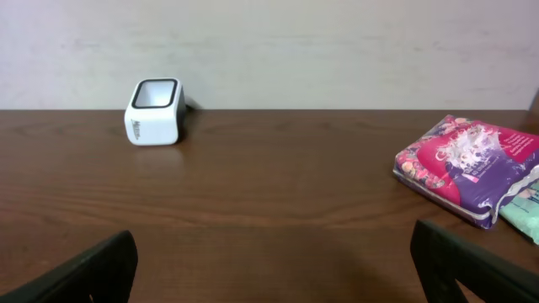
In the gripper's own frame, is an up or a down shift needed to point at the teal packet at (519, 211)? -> Down.
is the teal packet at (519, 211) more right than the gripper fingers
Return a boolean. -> True
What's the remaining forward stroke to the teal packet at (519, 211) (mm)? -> 179 mm.
